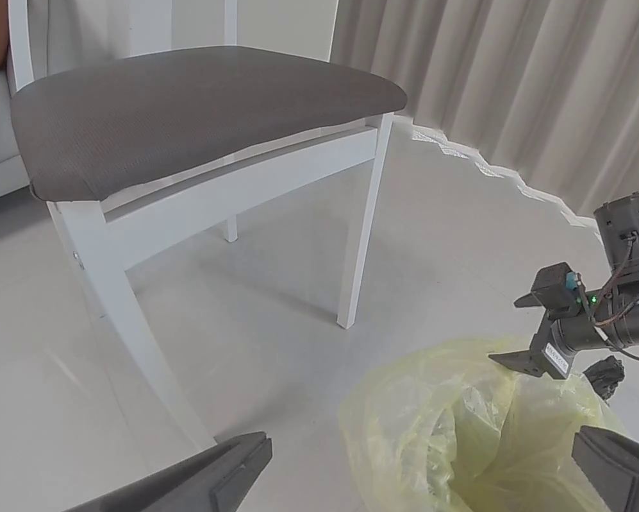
Query: Which one is more distant from the lens: pixel 543,346 or pixel 130,406?
Result: Pixel 130,406
Query: Give me the depth of pixel 268,417. Answer in millimetres.
Result: ~506 mm
Query: Compute the depth of pixel 263,342 in camera coordinates. Answer in millimetres.
Result: ~617 mm
Query: When you look at this picture and think about how far things are from the camera, which would you say is nearer, pixel 200,368 or pixel 320,194?
Result: Pixel 200,368
Query: Give the depth of pixel 413,234 relative to the camera. Answer in millimetres.
Result: ~909 mm
Query: Let me check the distance from pixel 320,194 to pixel 200,368. Answer in millimetres.
Result: ~638 mm
